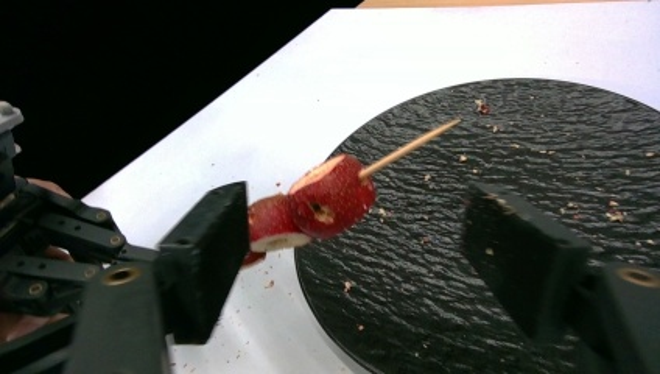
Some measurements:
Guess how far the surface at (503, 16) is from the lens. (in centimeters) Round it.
33 centimeters
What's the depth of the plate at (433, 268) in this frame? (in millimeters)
177 millimeters
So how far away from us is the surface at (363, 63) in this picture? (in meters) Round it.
0.38 meters
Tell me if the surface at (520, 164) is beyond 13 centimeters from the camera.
yes
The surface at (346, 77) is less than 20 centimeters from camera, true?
no
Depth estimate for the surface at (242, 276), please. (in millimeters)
244 millimeters
